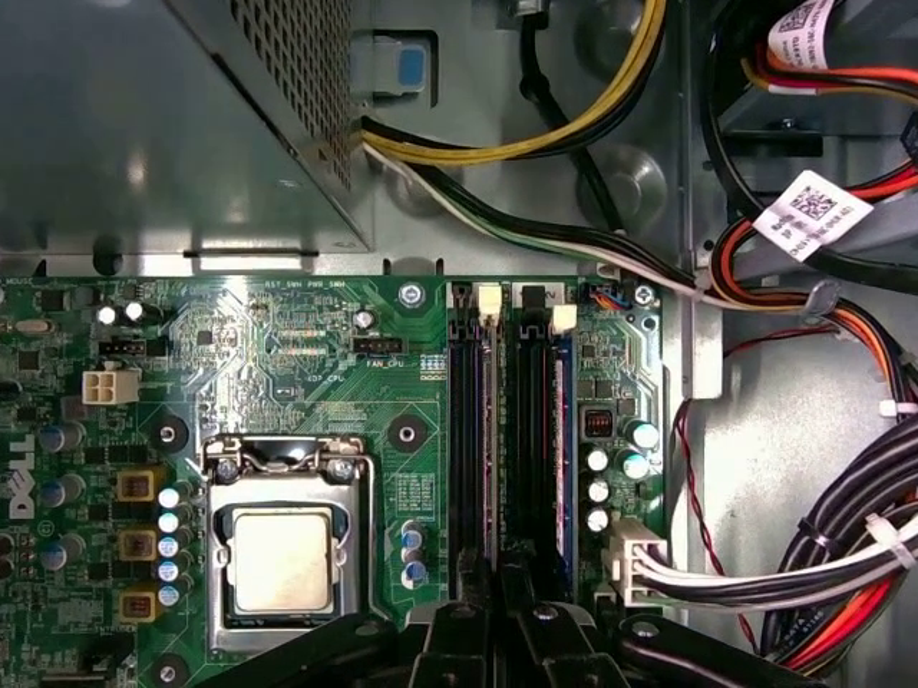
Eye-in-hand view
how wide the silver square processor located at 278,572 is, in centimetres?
3.1 cm
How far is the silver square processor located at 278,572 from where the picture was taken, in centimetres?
17.2 cm
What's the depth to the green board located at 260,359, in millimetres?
178 mm
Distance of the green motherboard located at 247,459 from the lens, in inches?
6.8 in
